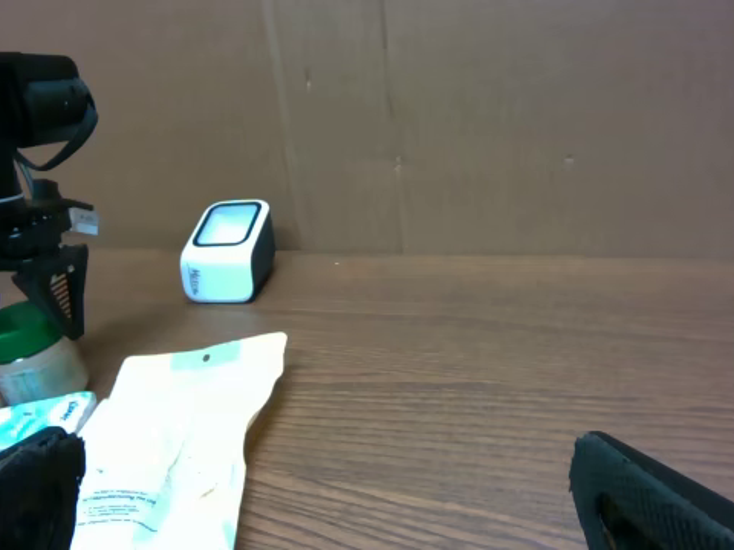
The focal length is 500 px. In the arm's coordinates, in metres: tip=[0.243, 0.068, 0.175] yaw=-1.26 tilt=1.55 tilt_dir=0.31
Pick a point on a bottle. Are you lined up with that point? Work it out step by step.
Bottle: at (32, 355)
Where the gripper would land, going straight down: below the image
Gap right in the image ~ -0.267 m
Gap up in the image ~ 0.260 m
Image right, in the arm's axes = (cos(yaw), sin(yaw)) = (cos(-1.26), sin(-1.26)) = (0.306, -0.952)
Image up, in the arm's axes = (-sin(yaw), cos(yaw)) = (0.952, 0.306)
Move = gap right * image right + gap up * image up = -0.267 * (0.306, -0.952) + 0.260 * (0.952, 0.306) = (0.166, 0.334) m
Target = tip + move = (0.243, 0.068) + (0.166, 0.334) = (0.409, 0.402) m
Distance to move = sqrt(0.166**2 + 0.334**2) = 0.373 m
Lined up (within 0.02 m)? 0.373 >= 0.02, so no
